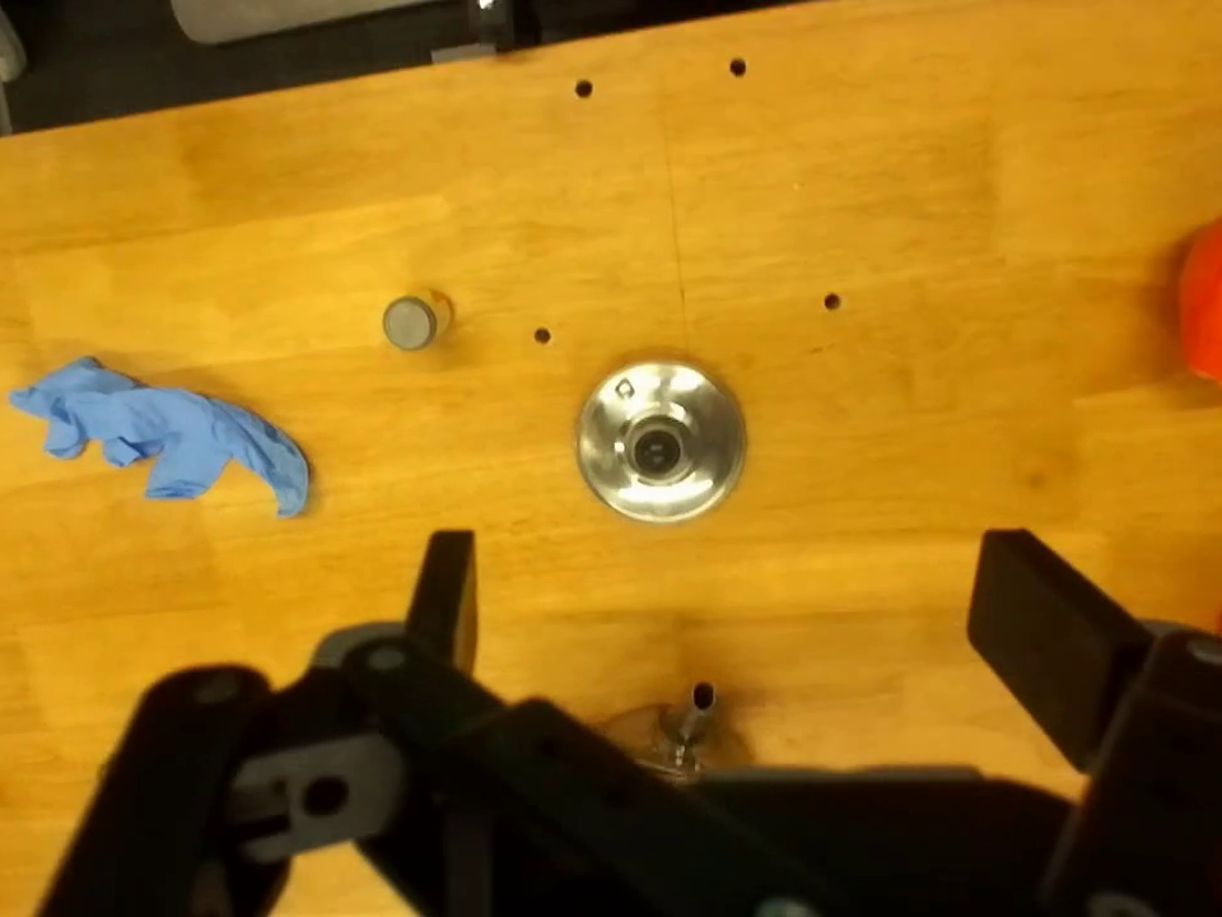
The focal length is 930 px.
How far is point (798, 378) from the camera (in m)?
0.517
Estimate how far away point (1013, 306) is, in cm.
49.4
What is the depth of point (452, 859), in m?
0.096
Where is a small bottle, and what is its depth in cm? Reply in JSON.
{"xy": [418, 316], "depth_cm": 48.0}
